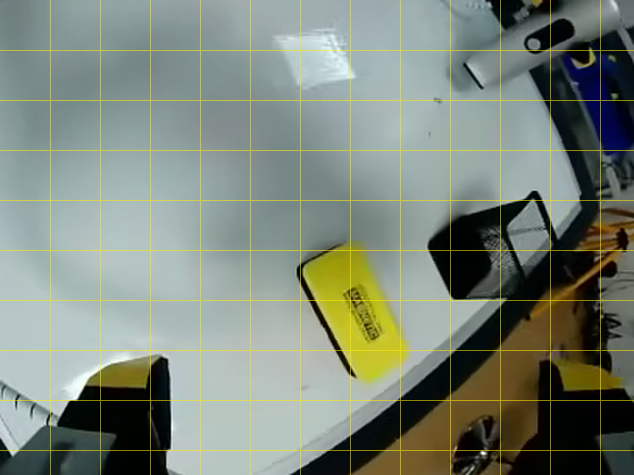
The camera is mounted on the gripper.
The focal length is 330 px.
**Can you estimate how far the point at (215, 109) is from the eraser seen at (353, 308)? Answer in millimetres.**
196 mm

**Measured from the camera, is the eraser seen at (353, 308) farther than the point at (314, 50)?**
no

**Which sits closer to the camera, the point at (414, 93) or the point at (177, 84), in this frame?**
the point at (177, 84)

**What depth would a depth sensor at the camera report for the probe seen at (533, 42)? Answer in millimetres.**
217 mm

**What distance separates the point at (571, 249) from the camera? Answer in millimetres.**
440 mm

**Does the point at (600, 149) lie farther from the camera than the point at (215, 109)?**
yes

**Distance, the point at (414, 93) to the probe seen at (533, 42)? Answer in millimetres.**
152 mm

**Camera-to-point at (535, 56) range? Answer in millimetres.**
229 mm

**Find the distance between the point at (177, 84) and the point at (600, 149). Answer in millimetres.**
1890 mm

